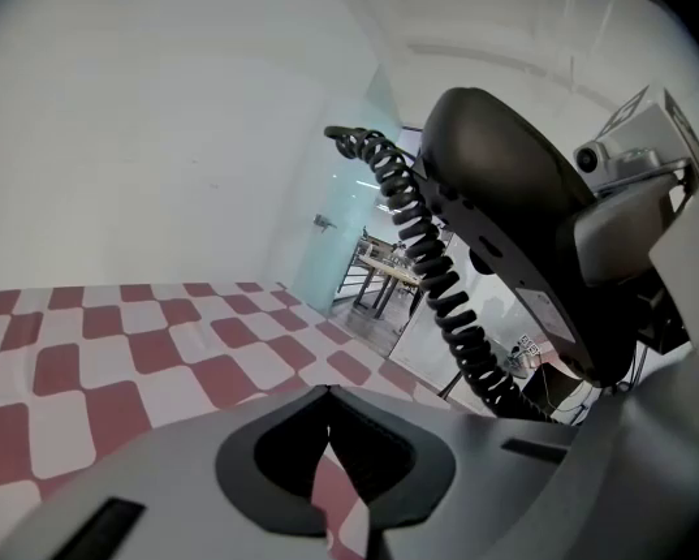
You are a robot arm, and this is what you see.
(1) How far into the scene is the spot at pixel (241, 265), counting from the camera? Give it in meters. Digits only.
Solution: 1.08
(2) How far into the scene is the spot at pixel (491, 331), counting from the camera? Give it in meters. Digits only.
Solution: 1.66
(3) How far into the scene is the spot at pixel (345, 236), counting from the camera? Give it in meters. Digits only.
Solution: 1.87
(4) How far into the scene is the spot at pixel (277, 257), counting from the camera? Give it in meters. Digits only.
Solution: 1.31
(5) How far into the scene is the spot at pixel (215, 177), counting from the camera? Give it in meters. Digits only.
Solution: 0.74
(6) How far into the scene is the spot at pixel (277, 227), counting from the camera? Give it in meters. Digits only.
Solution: 1.20
